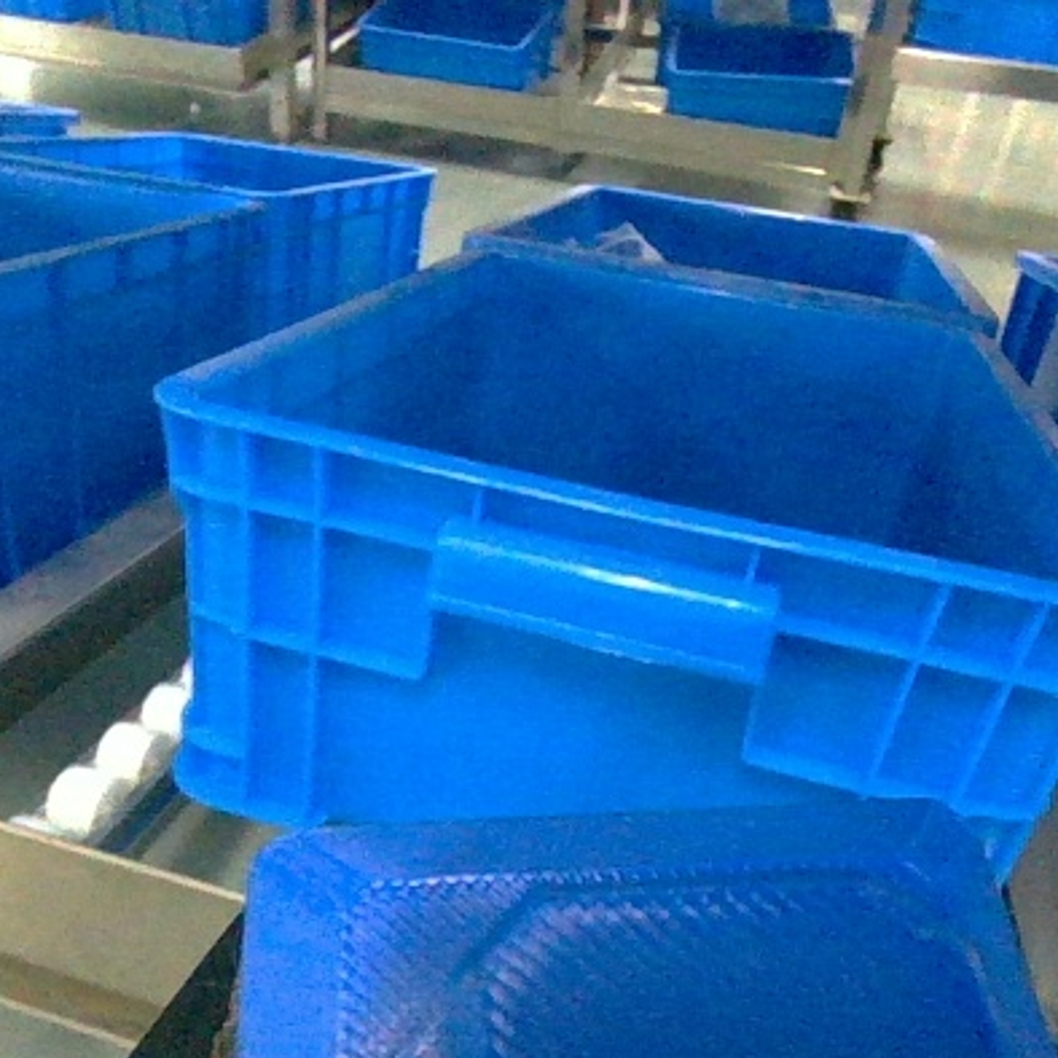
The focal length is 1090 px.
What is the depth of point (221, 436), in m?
0.344
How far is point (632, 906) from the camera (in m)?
0.066
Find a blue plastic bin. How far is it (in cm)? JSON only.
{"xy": [737, 248], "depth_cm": 103.9}
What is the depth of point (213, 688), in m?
0.399
